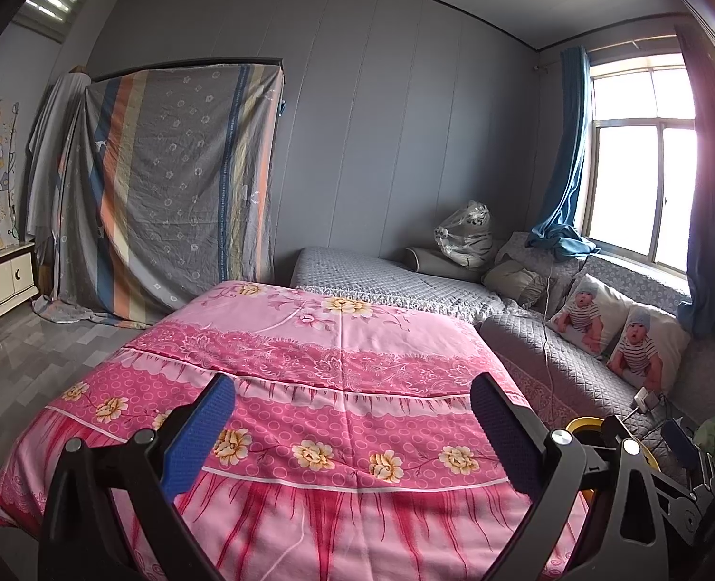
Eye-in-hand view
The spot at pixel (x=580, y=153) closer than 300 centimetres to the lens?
Yes
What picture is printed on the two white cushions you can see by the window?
A baby in a striped top
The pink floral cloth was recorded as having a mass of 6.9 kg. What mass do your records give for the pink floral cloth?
The pink floral cloth has a recorded mass of 6.9 kg.
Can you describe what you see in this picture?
A room with a large surface covered by a pink floral cloth, a grey quilted sofa with cushions, a bright window with blue curtains, and a striped grey cloth hanging against a grey wall, with two gripper arms in the foreground.
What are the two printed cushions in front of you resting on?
The grey quilted sofa
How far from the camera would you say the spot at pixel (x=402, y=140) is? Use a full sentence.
The estimated depth of the spot at pixel (x=402, y=140) from the camera is 199 centimetres.
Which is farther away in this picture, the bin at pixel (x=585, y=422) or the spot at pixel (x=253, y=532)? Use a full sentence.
Between the bin at pixel (x=585, y=422) and the spot at pixel (x=253, y=532), the greater distance from the camera belongs to the bin at pixel (x=585, y=422).
